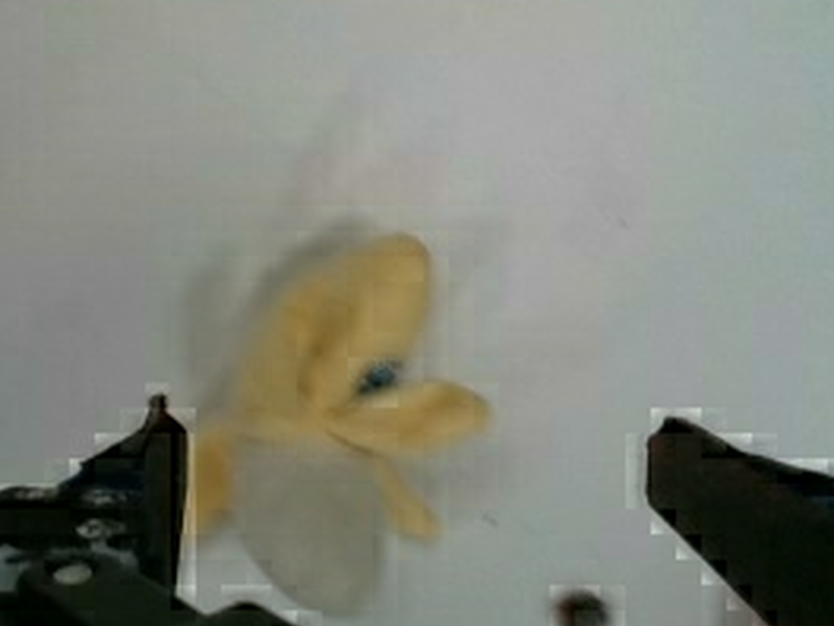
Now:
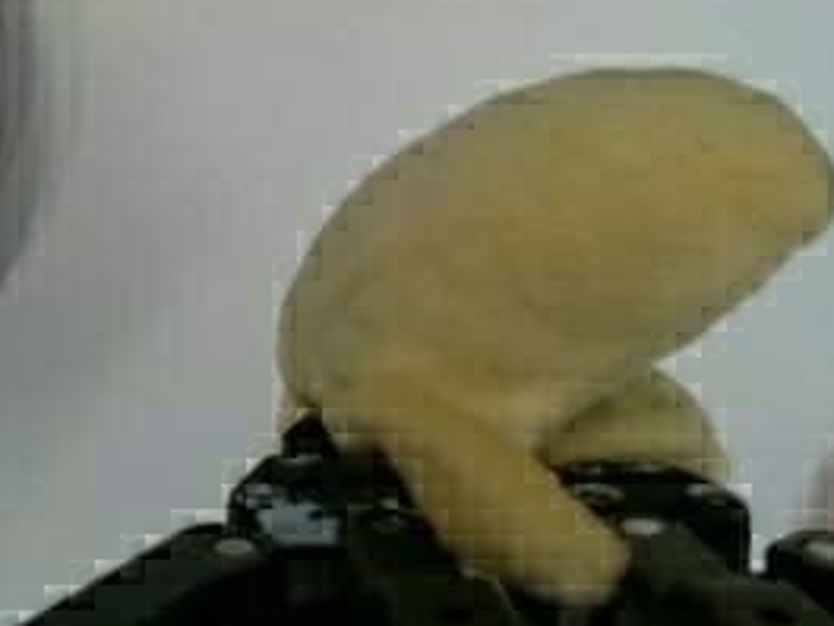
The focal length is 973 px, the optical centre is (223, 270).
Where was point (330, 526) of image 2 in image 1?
on the gripper
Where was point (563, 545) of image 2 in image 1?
on the gripper
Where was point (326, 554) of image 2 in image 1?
on the gripper
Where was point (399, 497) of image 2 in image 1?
on the gripper
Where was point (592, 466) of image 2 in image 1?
on the gripper
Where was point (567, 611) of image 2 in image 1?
on the gripper
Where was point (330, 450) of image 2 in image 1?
on the gripper
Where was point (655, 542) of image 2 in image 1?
on the gripper
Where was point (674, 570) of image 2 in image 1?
on the gripper
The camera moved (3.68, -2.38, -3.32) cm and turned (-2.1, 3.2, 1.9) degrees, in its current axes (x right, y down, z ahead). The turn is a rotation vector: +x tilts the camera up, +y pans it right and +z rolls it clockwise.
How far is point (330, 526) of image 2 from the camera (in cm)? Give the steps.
Match in image 1: it moves with the camera, so can't triangulate
Depth by eye ~ 11.4 cm
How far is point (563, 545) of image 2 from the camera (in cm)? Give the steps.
Match in image 1: it moves with the camera, so can't triangulate
Depth by eye ~ 11.3 cm
